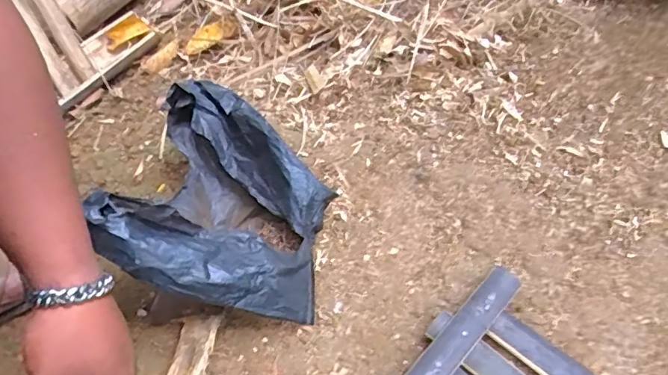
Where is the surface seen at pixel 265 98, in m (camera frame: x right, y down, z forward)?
(-0.107, -0.140, 0.791)

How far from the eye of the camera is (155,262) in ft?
1.538

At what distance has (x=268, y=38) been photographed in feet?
2.726

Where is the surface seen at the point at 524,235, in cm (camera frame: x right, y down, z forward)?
(22.8, 5.8, 60.4)

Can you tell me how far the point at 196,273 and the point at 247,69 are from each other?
17.62 inches

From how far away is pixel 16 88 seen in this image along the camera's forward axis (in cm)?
33.5

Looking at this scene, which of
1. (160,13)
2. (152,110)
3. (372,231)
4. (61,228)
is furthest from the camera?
(160,13)

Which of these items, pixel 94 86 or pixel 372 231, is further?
pixel 94 86

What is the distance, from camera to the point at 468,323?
0.527 m

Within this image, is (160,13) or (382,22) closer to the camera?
(382,22)

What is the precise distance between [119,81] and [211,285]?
1.666 ft

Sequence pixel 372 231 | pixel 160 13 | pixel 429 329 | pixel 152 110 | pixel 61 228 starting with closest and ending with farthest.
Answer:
pixel 61 228, pixel 429 329, pixel 372 231, pixel 152 110, pixel 160 13

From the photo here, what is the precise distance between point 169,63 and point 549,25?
0.631 m

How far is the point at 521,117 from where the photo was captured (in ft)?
2.285

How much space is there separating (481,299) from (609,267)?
0.540 ft

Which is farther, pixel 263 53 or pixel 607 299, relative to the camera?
pixel 263 53

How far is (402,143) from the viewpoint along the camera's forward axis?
2.276ft

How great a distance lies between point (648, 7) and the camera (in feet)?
2.848

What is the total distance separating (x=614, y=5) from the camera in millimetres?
870

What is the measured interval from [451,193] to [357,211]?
0.123 m

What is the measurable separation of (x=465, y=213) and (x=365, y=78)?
0.266m

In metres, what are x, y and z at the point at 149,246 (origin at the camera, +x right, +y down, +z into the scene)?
(-0.171, 0.055, 0.468)

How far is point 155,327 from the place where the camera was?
56.0 centimetres
